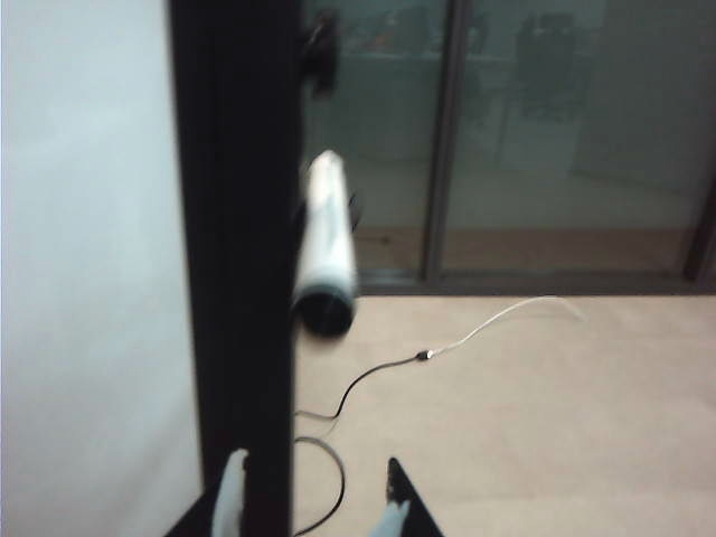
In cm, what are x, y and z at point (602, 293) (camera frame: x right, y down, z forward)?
(84.9, 9.5, 182.3)

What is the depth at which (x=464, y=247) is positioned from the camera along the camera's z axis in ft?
5.70

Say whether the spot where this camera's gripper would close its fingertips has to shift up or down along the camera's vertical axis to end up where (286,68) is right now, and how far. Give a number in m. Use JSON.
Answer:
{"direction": "up", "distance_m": 0.092}

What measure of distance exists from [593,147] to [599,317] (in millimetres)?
569

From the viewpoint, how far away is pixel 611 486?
1.14 meters

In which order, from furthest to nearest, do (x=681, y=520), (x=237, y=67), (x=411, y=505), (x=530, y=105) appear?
(x=530, y=105), (x=681, y=520), (x=237, y=67), (x=411, y=505)

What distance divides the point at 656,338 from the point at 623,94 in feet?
2.54

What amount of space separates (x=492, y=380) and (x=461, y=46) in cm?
94.1

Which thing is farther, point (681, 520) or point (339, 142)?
point (339, 142)

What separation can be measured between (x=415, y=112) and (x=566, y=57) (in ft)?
1.50

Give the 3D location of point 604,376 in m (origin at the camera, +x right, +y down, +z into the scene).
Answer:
(0.687, 0.314, 1.463)

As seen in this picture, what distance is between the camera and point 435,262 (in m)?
1.73

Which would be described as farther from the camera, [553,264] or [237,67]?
[553,264]

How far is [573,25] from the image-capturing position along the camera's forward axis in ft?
4.74

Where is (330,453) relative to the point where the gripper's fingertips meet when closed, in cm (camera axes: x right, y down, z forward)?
(-7.1, 40.5, 111.2)

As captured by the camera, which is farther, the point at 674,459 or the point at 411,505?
the point at 674,459

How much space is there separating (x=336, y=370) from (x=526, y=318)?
69.9cm

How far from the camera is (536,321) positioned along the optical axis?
1698mm

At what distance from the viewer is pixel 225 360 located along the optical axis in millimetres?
173

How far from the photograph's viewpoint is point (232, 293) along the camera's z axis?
0.16 meters

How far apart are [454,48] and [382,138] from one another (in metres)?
0.32

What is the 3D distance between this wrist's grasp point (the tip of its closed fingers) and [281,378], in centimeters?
8.6

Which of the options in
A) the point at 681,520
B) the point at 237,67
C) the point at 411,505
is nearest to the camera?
the point at 411,505

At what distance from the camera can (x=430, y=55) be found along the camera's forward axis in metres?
1.46

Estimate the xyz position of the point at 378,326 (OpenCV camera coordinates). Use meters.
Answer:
(0.046, 0.190, 1.632)

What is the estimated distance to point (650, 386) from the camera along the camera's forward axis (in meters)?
1.44

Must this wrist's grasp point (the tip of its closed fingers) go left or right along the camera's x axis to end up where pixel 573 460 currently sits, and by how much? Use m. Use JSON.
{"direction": "right", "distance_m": 0.499}
